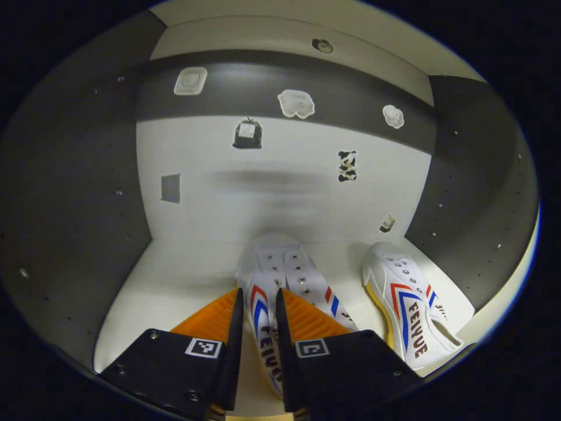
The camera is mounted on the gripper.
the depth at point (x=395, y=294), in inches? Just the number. 5.8
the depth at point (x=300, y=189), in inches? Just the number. 9.3
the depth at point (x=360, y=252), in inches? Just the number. 10.5
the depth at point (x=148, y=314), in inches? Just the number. 4.7
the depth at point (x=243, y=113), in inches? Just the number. 7.1
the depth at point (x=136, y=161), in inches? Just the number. 6.7
